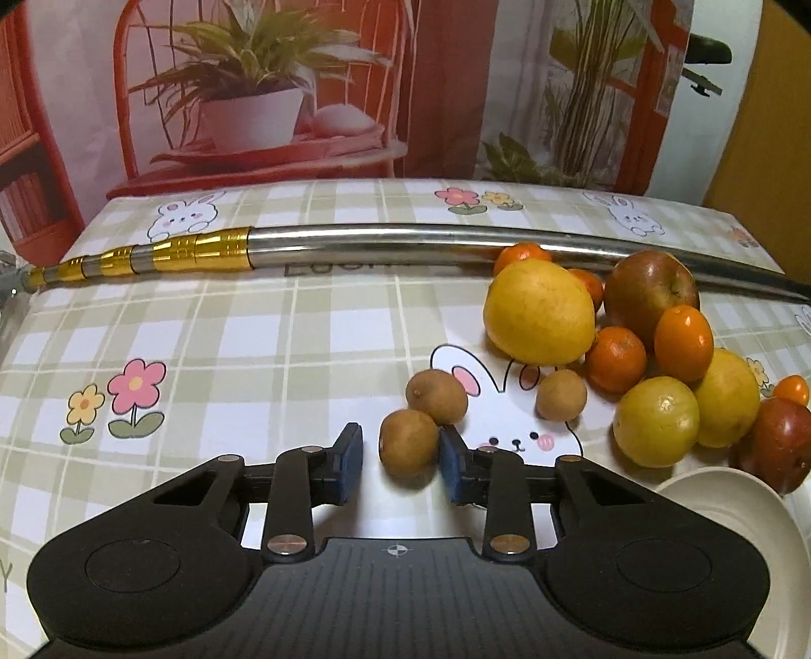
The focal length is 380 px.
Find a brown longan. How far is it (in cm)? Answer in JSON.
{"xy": [408, 442], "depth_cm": 14.3}
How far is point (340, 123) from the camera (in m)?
0.460
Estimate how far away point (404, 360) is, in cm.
20.5
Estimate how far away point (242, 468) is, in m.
0.091
